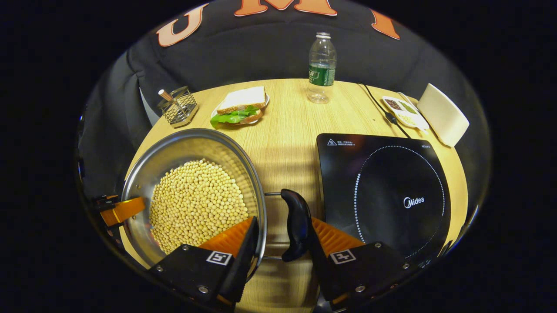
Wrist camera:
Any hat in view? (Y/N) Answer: N
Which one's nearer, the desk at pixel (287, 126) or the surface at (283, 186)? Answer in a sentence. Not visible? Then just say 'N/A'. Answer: Of the desk at pixel (287, 126) and the surface at (283, 186), the lower depth value goes to the surface at (283, 186).
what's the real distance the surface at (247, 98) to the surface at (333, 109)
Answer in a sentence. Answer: Measured in 3D, the distance from the surface at (247, 98) to the surface at (333, 109) is 20.4 cm.
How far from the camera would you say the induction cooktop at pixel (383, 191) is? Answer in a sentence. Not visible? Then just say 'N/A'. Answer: By my estimate, the induction cooktop at pixel (383, 191) is 13.3 cm from the camera.
